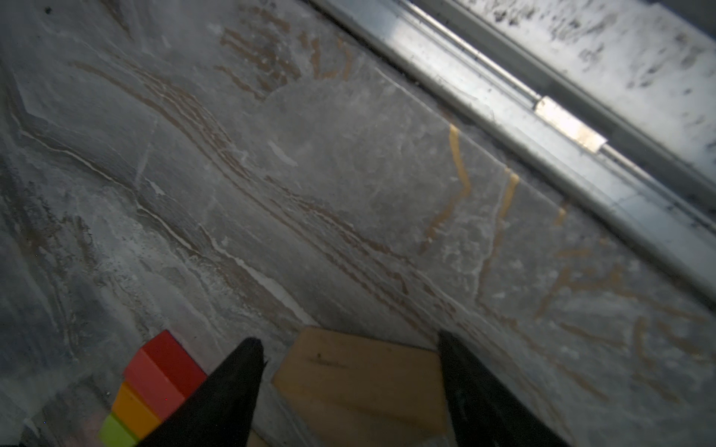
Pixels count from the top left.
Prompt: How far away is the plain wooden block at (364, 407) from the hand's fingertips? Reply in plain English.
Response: Around 0.8 inches, I'd say.

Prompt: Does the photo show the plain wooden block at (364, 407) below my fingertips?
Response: Yes.

